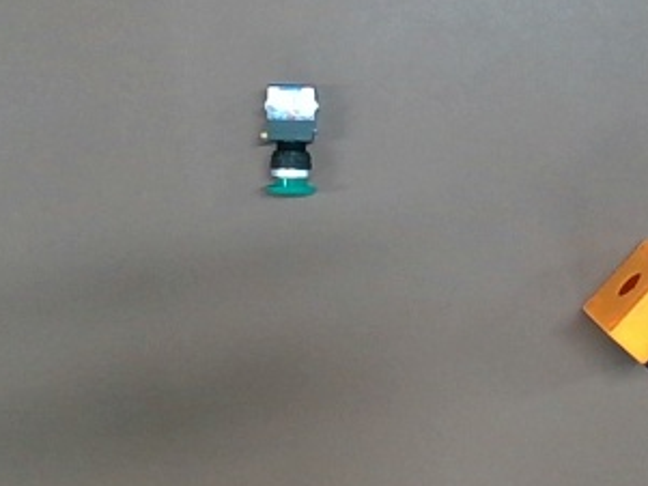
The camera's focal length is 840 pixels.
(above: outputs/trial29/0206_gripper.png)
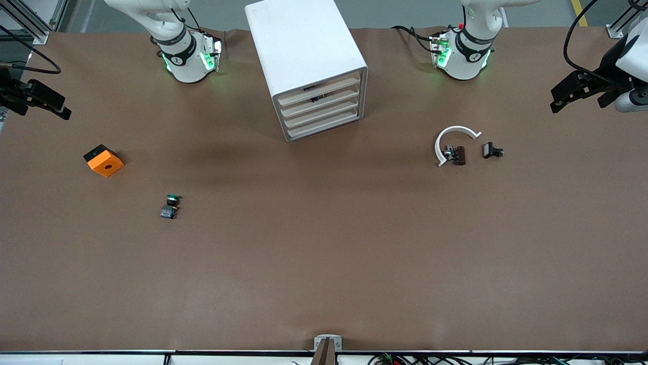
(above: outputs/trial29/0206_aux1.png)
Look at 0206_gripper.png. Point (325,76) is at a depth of 60.3cm.
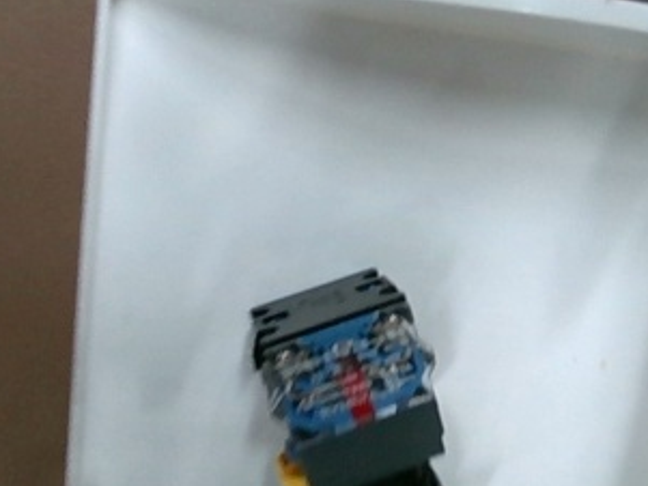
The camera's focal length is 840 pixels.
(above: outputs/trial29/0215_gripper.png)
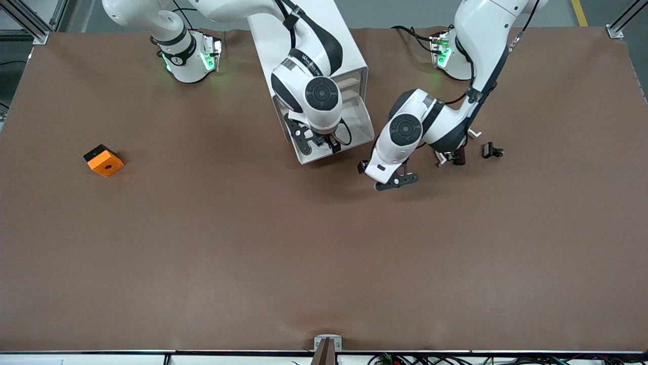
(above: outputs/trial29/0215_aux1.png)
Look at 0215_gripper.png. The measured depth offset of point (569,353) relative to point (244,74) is 3.7cm.
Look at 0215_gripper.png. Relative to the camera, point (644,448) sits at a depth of 23.1cm.
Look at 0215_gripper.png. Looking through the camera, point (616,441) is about 23.5cm away.
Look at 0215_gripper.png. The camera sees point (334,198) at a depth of 21.5cm.
